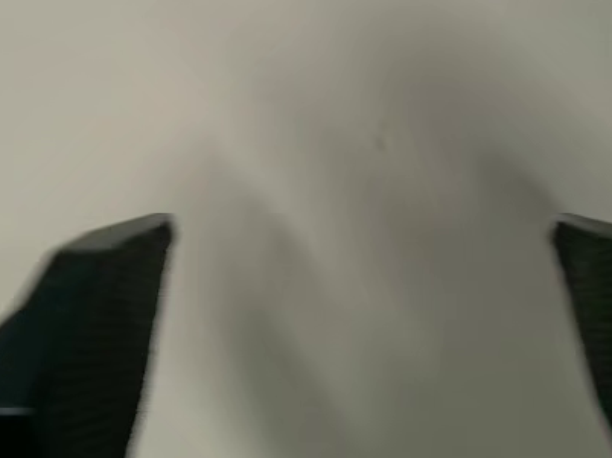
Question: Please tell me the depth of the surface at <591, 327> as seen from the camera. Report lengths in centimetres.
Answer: approximately 9.0 cm

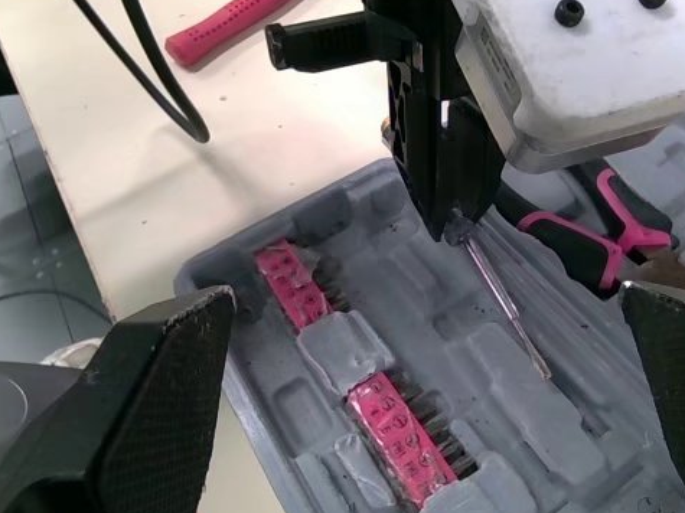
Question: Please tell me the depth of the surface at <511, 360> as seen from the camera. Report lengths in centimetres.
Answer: approximately 20.1 cm

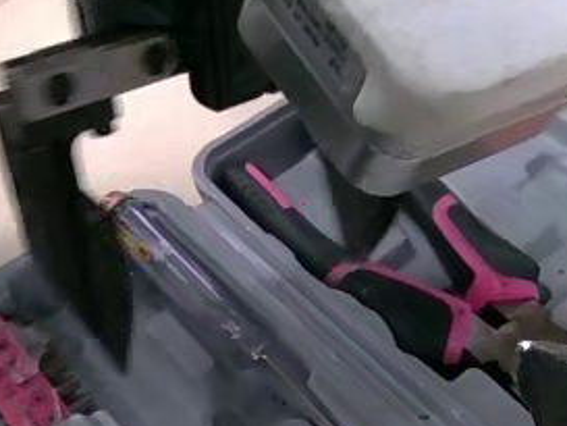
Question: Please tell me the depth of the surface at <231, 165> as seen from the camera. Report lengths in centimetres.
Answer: approximately 28.3 cm

